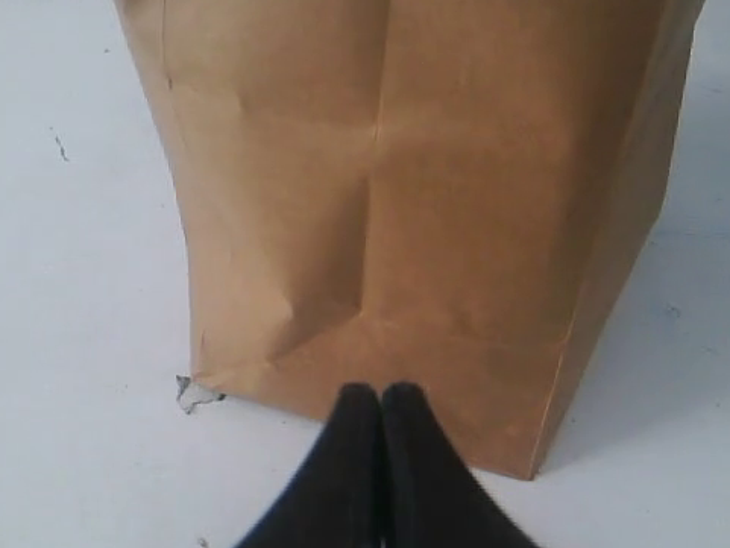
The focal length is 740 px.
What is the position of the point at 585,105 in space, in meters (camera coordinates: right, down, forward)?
(0.066, -0.050, 0.221)

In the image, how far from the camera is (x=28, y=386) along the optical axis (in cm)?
32.8

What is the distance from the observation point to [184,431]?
0.313m

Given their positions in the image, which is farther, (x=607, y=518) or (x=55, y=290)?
(x=55, y=290)

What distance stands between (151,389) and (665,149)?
0.247 m

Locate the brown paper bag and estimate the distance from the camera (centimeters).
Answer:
(418, 138), 24.1 centimeters

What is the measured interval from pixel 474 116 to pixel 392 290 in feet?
0.237

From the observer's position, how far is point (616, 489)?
0.979ft

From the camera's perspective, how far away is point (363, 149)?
247mm

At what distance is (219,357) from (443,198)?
122 mm

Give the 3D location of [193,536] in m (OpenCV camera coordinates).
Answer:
(-0.062, 0.094, 0.275)

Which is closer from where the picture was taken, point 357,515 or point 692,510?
point 357,515

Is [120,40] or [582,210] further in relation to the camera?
[120,40]

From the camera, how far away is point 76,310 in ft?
1.198

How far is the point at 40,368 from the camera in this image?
1.103 feet

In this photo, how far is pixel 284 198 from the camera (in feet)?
0.851

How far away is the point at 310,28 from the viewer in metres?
0.234

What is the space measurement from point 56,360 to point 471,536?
0.304 metres
